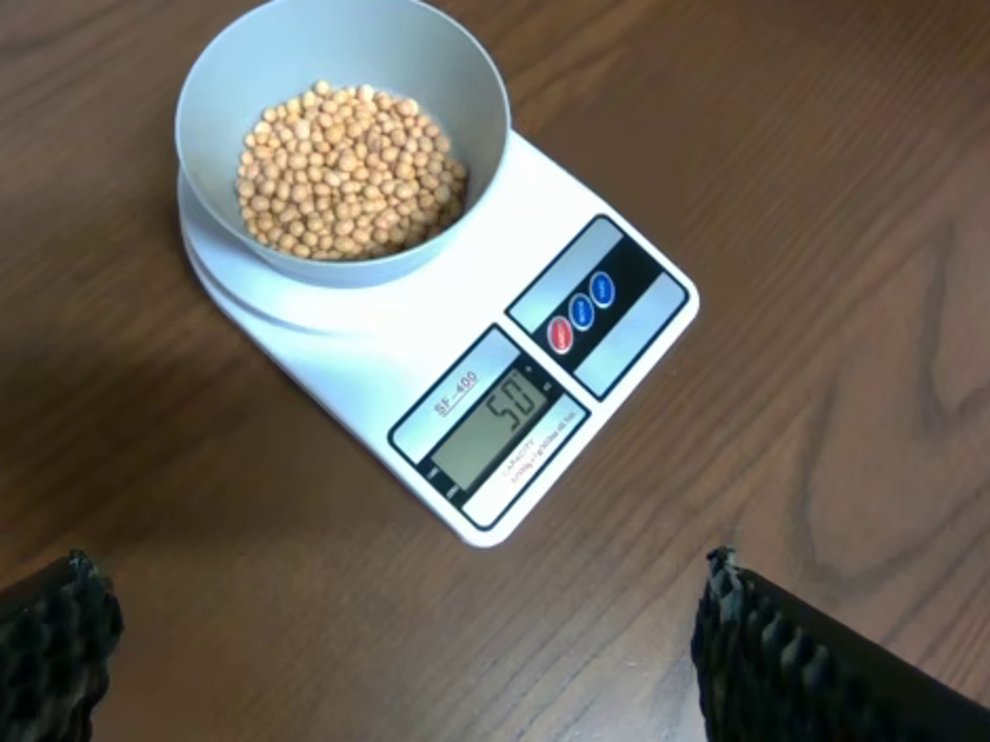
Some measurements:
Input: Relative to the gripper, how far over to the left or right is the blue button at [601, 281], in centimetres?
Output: Right 8.3 centimeters
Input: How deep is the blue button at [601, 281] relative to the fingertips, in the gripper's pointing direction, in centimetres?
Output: 21.4 centimeters
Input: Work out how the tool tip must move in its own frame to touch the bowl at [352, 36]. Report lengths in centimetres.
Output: Left 2.4 centimeters / up 6.9 centimeters / forward 23.9 centimeters
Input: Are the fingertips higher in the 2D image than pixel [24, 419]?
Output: No
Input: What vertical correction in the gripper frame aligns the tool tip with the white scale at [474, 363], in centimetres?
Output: Down 5.3 centimeters
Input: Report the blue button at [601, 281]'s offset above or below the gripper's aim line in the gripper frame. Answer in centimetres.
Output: Down 2.7 centimeters
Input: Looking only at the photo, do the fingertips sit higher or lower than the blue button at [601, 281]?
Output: Lower
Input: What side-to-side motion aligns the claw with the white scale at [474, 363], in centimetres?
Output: Right 2.6 centimeters
